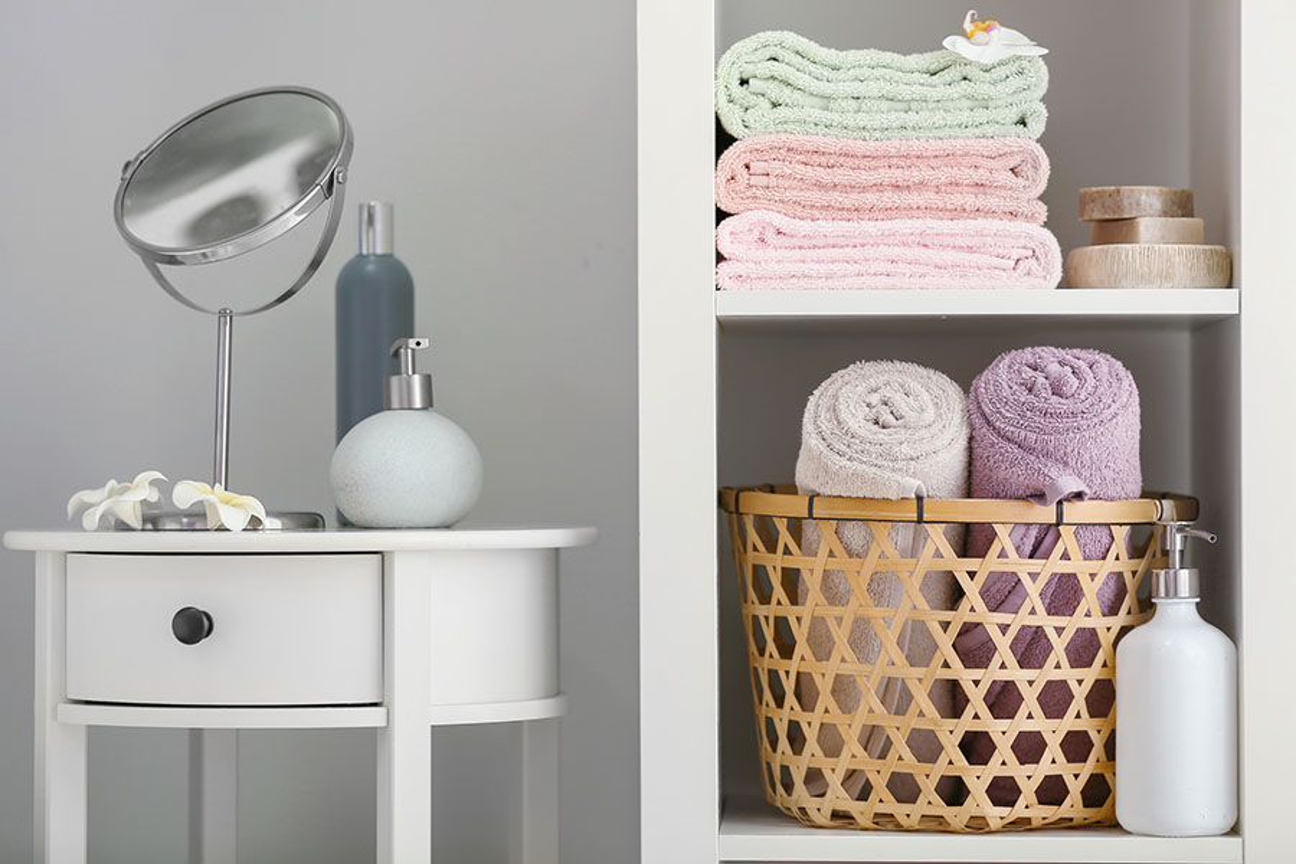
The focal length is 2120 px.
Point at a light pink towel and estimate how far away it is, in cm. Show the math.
Pixel: (883, 254)
Opposite edges: (716, 245), (1059, 254)
Span in pixels = √((1059 − 716)² + (254 − 245)²) = 343 px
Actual span ≈ 22.5 cm
Depth = focal length × actual span ÷ span in pixels = 2120 × 22.5 ÷ 343 = 139.1 cm
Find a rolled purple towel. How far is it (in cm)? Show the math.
Pixel: (1050, 464)
Opposite edges: (1011, 801), (1063, 352)
Span in pixels = √((1063 − 1011)² + (801 − 352)²) = 452 px
Actual span ≈ 29.1 cm
Depth = focal length × actual span ÷ span in pixels = 2120 × 29.1 ÷ 452 = 136.5 cm
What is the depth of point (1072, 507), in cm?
135.2
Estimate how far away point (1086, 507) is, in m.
1.354
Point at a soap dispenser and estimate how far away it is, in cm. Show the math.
Pixel: (1177, 712)
Opposite edges: (1174, 835), (1177, 522)
Span in pixels = √((1177 − 1174)² + (835 − 522)²) = 313 px
Actual span ≈ 19.9 cm
Depth = focal length × actual span ÷ span in pixels = 2120 × 19.9 ÷ 313 = 134.8 cm
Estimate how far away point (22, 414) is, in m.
1.790
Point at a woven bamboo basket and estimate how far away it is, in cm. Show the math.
Pixel: (928, 729)
Opposite edges: (746, 642), (1113, 673)
Span in pixels = √((1113 − 746)² + (673 − 642)²) = 368 px
Actual span ≈ 23.9 cm
Depth = focal length × actual span ÷ span in pixels = 2120 × 23.9 ÷ 368 = 137.7 cm
